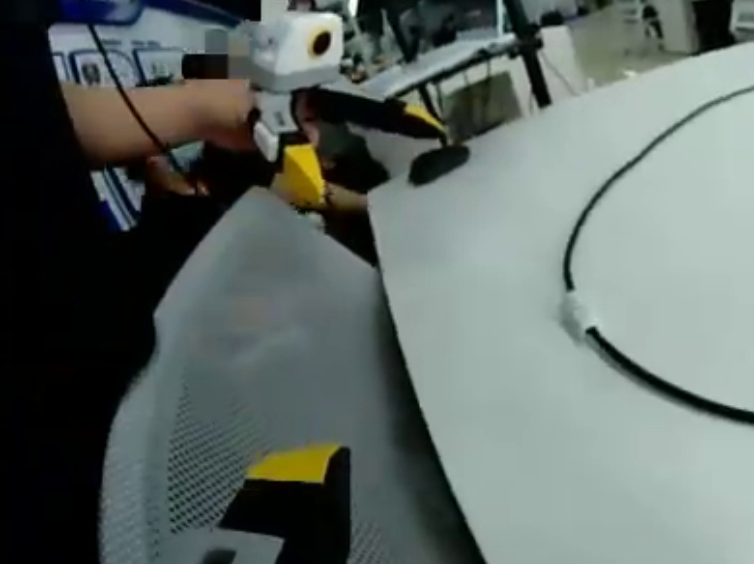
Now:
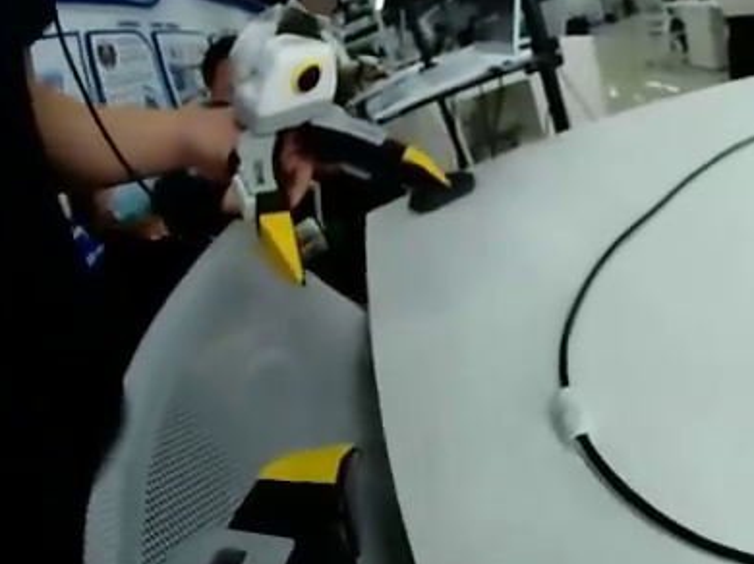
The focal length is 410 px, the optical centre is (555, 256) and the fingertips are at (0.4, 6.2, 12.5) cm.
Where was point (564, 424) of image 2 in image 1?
[573, 320]
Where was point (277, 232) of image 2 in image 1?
[302, 161]
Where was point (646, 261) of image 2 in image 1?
[635, 193]
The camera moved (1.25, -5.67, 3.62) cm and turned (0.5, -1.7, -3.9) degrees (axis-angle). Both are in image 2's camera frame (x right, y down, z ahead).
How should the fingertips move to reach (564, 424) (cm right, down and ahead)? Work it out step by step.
Same point in image 1: (573, 320)
Lens distortion: too large to triangulate
Depth by eye: about 24.2 cm
Right of the camera: about 0.6 cm
Down from the camera: about 10.5 cm
Offset = (right, down, depth) - fingertips = (0.6, 10.5, 24.2) - (0.4, 6.2, 12.5) = (0.2, 4.3, 11.7) cm
Between the fingers? no
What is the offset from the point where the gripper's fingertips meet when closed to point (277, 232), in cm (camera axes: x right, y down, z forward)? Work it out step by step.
Same point in image 1: (302, 161)
Lens distortion: too large to triangulate
Depth by eye: about 20.2 cm
Right of the camera: about -16.5 cm
Down from the camera: about -1.4 cm
Offset = (right, down, depth) - fingertips = (-16.5, -1.4, 20.2) - (0.4, 6.2, 12.5) = (-16.9, -7.6, 7.7) cm
Between the fingers? no
